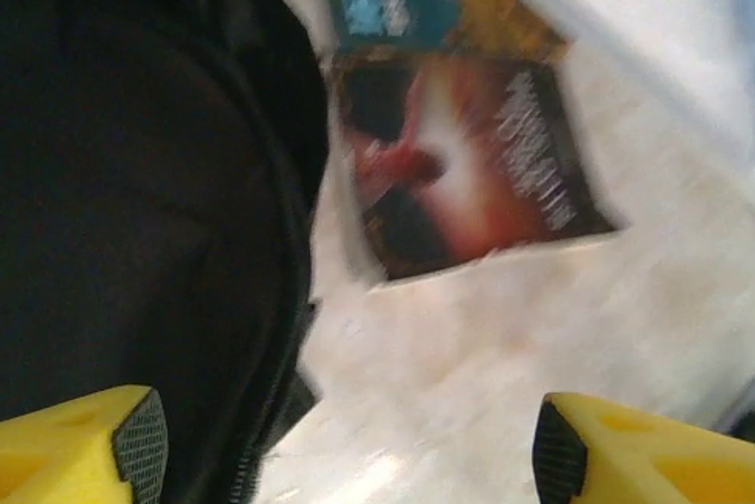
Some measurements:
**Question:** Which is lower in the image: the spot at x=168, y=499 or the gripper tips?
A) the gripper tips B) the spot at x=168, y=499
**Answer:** B

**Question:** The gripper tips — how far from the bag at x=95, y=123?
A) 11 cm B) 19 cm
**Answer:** B

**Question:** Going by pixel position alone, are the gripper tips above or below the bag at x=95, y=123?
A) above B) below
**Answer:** B

